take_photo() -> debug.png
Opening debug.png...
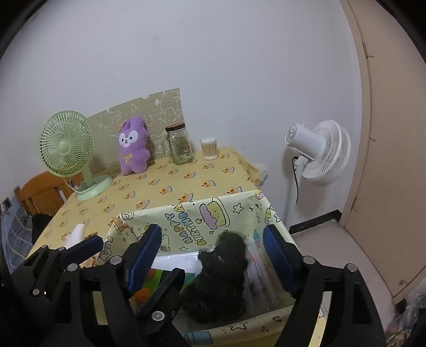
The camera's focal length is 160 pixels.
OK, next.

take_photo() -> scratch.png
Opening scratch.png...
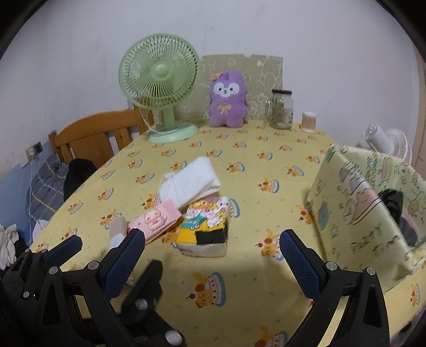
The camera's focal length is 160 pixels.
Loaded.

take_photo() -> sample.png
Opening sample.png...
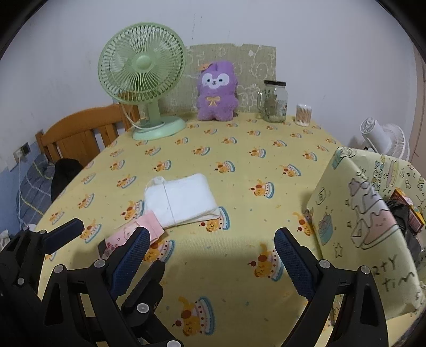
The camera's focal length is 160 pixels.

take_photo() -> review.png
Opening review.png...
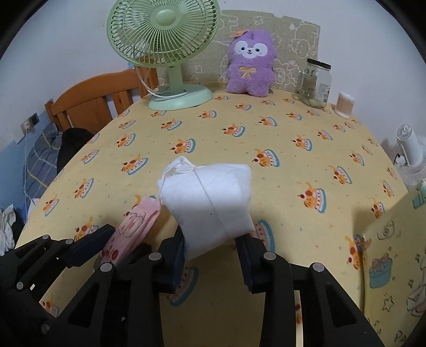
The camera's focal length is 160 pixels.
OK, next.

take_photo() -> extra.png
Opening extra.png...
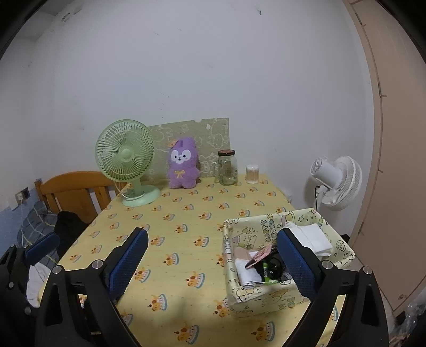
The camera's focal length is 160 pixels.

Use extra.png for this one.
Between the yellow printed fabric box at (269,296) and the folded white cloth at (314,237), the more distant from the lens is the folded white cloth.
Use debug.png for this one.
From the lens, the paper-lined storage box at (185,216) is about 20.1cm away.
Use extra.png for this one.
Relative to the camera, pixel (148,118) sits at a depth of 69.1cm.
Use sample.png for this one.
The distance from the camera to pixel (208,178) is 26.1cm.
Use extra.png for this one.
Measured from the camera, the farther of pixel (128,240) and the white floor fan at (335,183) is the white floor fan at (335,183).
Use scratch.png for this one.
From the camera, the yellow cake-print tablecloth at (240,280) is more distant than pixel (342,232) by 2.8cm.
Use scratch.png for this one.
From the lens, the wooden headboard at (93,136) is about 71.4cm away.
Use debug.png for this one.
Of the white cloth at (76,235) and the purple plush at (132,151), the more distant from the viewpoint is the purple plush.
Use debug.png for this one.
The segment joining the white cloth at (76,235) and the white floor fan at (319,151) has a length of 78.9cm.
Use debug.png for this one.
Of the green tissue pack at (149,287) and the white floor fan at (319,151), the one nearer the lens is the green tissue pack.
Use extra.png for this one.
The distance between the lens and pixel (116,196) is 66.9cm.
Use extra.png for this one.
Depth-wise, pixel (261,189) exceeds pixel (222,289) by 37.3cm.
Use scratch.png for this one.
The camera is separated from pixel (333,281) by 5.0cm.
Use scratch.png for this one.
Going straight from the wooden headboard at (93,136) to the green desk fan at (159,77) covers 66.0cm.
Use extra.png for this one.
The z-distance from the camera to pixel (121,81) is 60.4cm.
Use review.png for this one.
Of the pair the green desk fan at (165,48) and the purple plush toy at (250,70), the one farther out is the purple plush toy.
